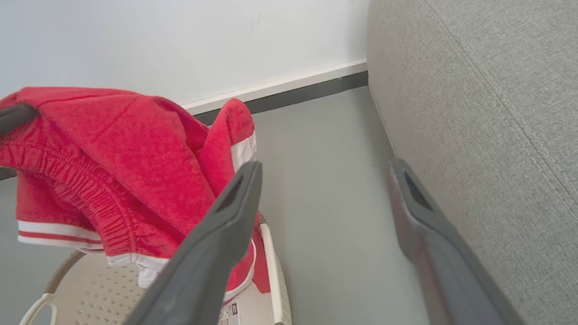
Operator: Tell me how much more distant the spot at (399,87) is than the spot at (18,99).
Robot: The spot at (399,87) sits 13.0 centimeters further back.
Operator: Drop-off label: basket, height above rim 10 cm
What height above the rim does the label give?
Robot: The label gives a height of 10 cm above the rim.
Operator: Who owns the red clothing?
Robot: The photo can't show who owns it.
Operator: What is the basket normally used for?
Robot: Holding laundry or other items.
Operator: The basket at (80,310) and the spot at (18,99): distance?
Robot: About 36.2 centimeters, straight-line.
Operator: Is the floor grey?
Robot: Yes, it's grey.
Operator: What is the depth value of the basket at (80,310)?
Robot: Maybe 46.5 centimeters.
